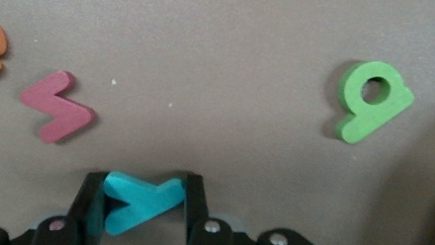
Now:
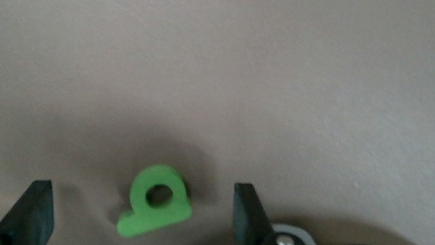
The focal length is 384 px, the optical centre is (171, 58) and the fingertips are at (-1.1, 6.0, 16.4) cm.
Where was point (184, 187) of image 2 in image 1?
[399, 74]
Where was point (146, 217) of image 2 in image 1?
[369, 116]
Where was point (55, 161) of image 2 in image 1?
[251, 94]
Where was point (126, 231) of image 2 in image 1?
[352, 136]
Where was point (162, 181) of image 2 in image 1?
[375, 73]
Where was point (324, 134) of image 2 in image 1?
out of view
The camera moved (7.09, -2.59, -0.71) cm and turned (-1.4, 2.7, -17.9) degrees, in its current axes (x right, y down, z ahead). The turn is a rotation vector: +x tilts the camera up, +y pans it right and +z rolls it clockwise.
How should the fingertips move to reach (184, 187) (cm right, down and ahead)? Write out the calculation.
Match in image 1: (399, 74)
Lens distortion: small
With the camera's turn undone = (399, 74) rotated by (1.4, -2.7, 17.9) degrees = (361, 129)
Disparity in x = 361 - 184 = 177 px
Pixels from centre = 361 - 171 = 190 px
Depth = (focal length × move right - pixels from centre × move ahead) / disparity = (384 × 7.09 - 190 × (-0.71)) / 177 = (2722.56 - (-134.9)) / 177 = 2857.46 / 177 = 16.1 cm
Right of the camera = (x - centre x) × depth / focal length = (184 - 171) × 16.1 / 384 = 0.5 cm
Down from the camera = (y - centre y) × depth / focal length = (187 - 58) × 16.1 / 384 = 5.4 cm
From the fingertips = (right, down, depth) - fingertips = (0.5, 5.4, 16.1) - (-1.1, 6.0, 16.4) = (1.6, -0.6, -0.3) cm
If I closed now, would that point be between the fingertips? yes
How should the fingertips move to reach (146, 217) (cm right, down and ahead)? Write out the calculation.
Match in image 1: (369, 116)
Lens distortion: small
With the camera's turn undone = (369, 116) rotated by (1.4, -2.7, 17.9) degrees = (321, 159)
Disparity in x = 321 - 146 = 175 px
Pixels from centre = 321 - 171 = 150 px
Depth = (focal length × move right - pixels from centre × move ahead) / disparity = (384 × 7.09 - 150 × (-0.71)) / 175 = (2722.56 - (-106.5)) / 175 = 2829.06 / 175 = 16.2 cm
Right of the camera = (x - centre x) × depth / focal length = (146 - 171) × 16.2 / 384 = -1.1 cm
Down from the camera = (y - centre y) × depth / focal length = (217 - 58) × 16.2 / 384 = 6.7 cm
From the fingertips = (right, down, depth) - fingertips = (-1.1, 6.7, 16.2) - (-1.1, 6.0, 16.4) = (0.0, 0.7, -0.2) cm
If I closed now, would that point be between the fingertips? yes
